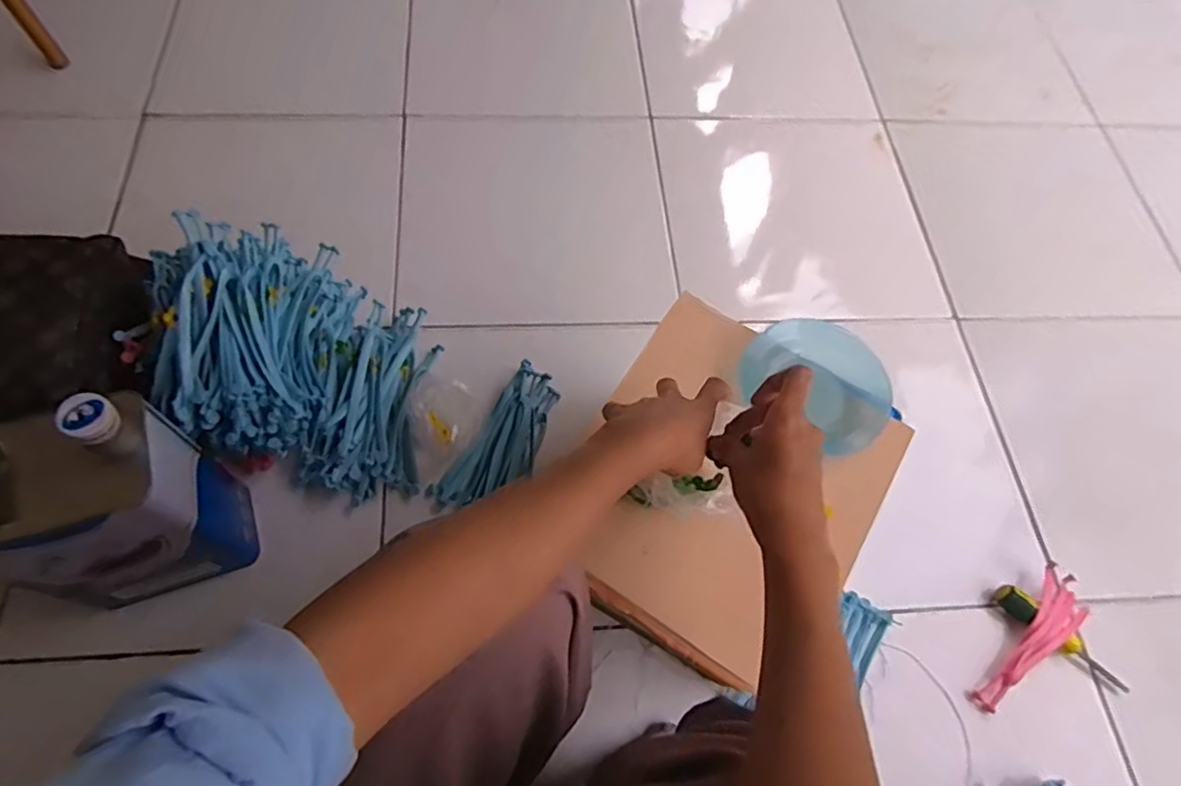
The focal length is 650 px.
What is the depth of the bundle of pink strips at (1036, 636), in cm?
73.9
